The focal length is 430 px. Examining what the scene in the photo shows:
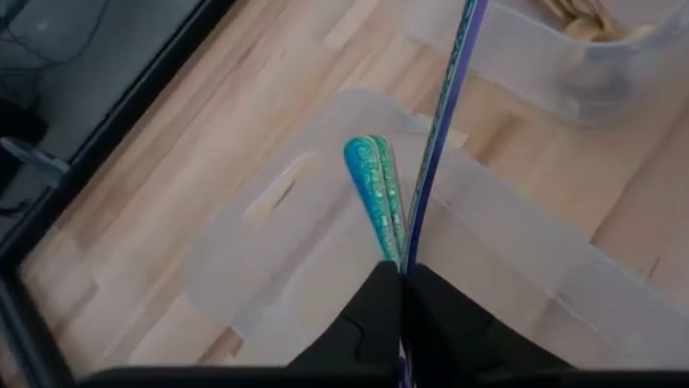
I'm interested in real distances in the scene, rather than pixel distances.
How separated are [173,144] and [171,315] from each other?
146 millimetres

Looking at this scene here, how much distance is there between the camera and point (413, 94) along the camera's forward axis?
11.71 inches

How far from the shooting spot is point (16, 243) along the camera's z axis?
382mm

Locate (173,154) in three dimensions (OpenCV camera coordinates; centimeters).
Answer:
(-14.0, -3.3, 36.5)

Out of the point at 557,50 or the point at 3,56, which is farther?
the point at 3,56

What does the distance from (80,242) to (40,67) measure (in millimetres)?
2319

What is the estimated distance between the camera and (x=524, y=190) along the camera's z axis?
240 millimetres

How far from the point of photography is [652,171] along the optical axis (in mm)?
217

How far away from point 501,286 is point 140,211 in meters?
0.280

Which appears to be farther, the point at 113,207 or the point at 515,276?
the point at 113,207

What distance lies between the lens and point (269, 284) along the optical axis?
27.8 cm

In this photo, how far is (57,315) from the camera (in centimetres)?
33.9

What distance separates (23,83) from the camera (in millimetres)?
2198

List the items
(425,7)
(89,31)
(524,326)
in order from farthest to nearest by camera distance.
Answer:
1. (89,31)
2. (425,7)
3. (524,326)

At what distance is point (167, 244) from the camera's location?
0.326m

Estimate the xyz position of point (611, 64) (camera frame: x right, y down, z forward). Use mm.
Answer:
(145, -70, 227)

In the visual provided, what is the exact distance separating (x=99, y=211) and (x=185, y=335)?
154 millimetres

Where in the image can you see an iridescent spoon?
[445, 112]
